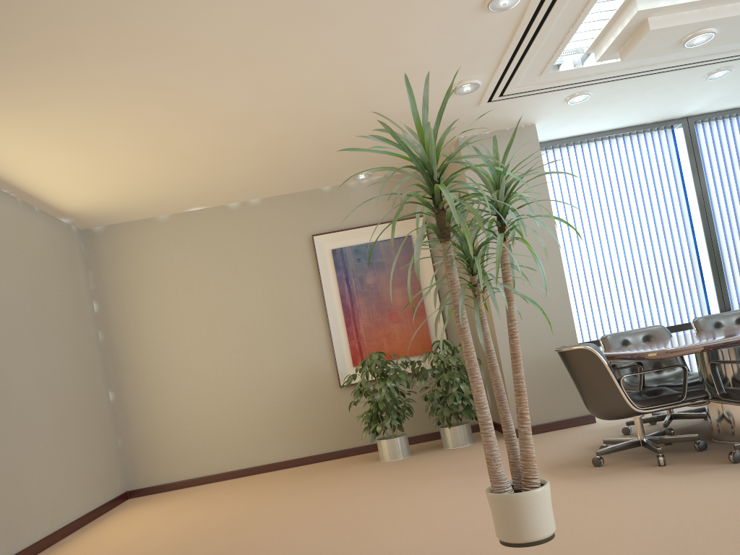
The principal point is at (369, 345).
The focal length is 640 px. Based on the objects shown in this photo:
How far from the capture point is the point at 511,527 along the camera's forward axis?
2.45 metres

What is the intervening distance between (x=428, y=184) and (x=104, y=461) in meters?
5.39

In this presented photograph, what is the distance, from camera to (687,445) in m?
4.54

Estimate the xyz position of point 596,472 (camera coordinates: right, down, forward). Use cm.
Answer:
(151, 85, 425)

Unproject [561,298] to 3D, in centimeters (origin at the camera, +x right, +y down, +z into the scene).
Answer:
(191, -47, 634)

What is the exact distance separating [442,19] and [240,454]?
4880 mm

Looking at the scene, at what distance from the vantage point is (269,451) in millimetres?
7112

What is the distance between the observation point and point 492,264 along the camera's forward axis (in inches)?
249

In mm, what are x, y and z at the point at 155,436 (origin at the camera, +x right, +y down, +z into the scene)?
(-2379, 1017, 7077)

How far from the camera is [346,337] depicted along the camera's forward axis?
716 centimetres

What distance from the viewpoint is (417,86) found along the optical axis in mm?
4960

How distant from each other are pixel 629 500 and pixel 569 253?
4189 mm

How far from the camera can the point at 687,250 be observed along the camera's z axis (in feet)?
23.6

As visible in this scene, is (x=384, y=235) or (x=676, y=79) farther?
(x=384, y=235)

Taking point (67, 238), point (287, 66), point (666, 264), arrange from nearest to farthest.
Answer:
point (287, 66)
point (67, 238)
point (666, 264)

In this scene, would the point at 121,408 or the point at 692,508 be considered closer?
the point at 692,508

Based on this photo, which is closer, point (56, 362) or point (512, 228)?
point (512, 228)

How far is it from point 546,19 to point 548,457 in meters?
3.16

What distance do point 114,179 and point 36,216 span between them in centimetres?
97

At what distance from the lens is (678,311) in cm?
719

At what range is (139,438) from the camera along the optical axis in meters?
7.07

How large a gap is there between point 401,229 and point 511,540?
5195 mm

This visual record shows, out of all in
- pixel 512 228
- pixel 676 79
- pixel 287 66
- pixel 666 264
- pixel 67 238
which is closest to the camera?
pixel 512 228
